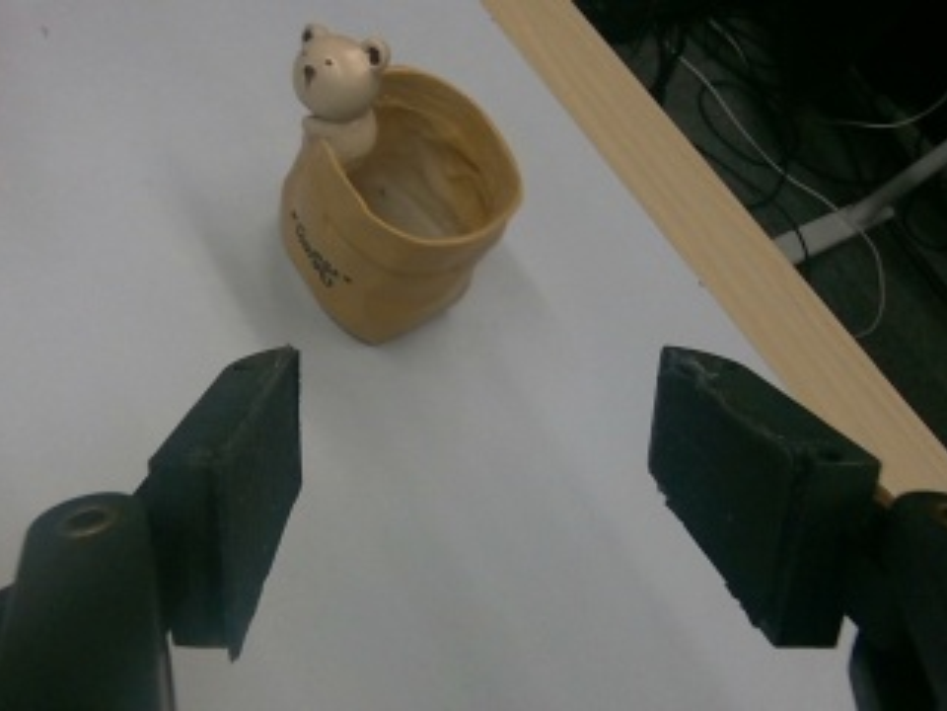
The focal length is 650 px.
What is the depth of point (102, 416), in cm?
22.6
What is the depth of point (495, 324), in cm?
28.8
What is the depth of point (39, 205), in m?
0.253
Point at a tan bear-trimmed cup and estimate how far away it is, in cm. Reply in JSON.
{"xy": [353, 214], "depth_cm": 20.5}
